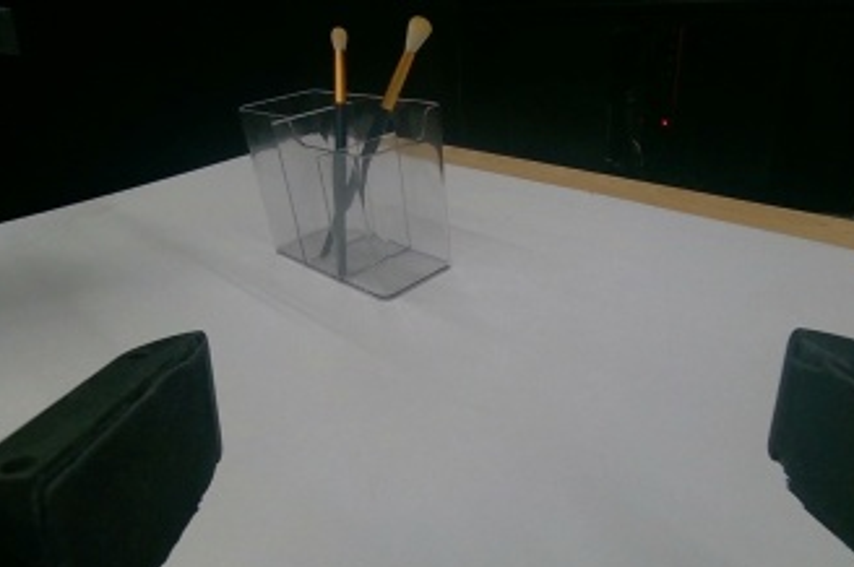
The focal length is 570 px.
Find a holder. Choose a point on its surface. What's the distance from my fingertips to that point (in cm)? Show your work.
Where the fingertips would meet: pixel (486, 355), depth ≈ 11.2 cm
Holder: pixel (344, 159), depth ≈ 29.9 cm
Forward = object depth − fingertip depth = 29.9 − 11.2 = 18.7 cm
Right of the fingertips ≈ -5.9 cm
Down from the fingertips ≈ -9.0 cm
Total distance = √(forward² + right² + down²) = √(18.7² + (-5.9)² + (-9.0)²) = 21.6 cm
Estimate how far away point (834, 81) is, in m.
1.39
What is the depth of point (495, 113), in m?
1.58
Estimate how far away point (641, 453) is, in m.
0.22
